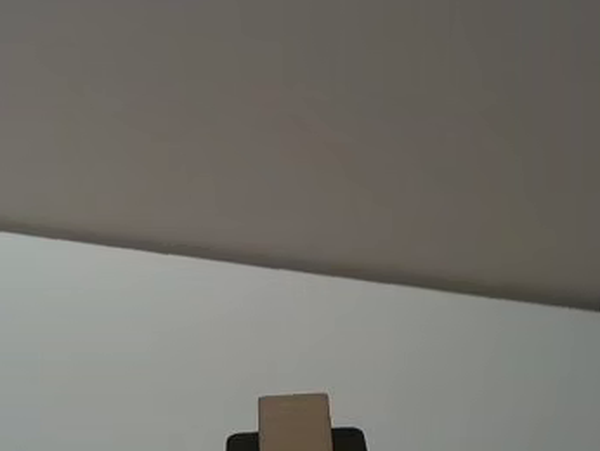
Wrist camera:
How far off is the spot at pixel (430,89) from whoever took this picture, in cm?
35.4 cm
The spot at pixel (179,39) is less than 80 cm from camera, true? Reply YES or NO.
YES
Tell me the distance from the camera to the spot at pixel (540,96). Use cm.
34.5 cm
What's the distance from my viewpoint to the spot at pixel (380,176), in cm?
39.1 cm
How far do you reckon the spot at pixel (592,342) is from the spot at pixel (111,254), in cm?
29.5 cm
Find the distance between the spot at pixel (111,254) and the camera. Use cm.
44.2 cm
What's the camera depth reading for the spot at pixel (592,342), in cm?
38.0 cm
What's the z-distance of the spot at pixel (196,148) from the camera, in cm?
40.3 cm
